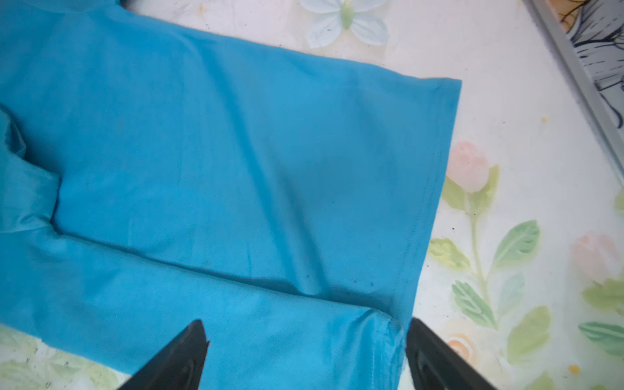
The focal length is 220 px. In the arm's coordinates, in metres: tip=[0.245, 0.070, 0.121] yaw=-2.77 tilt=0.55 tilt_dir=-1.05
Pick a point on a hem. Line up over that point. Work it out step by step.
Hem: at (435, 202)
Spot straight below the gripper: (314, 272)
Offset right in the image ≈ 0.117 m
Offset up in the image ≈ 0.062 m
Image right, in the arm's axes = (cos(yaw), sin(yaw)) = (cos(-2.77), sin(-2.77)) = (-0.932, -0.363)
Image up, in the arm's axes = (-sin(yaw), cos(yaw)) = (0.363, -0.932)
Move = offset right × image right + offset up × image up = 0.117 × (-0.932, -0.363) + 0.062 × (0.363, -0.932) = (-0.087, -0.100) m
Target = tip + move = (0.245, 0.070) + (-0.087, -0.100) = (0.158, -0.030) m
Length of the move = √((-0.087)² + (-0.100)²) = 0.133 m
Lined up before the move (within 0.02 m)? 0.133 ≥ 0.02, so no
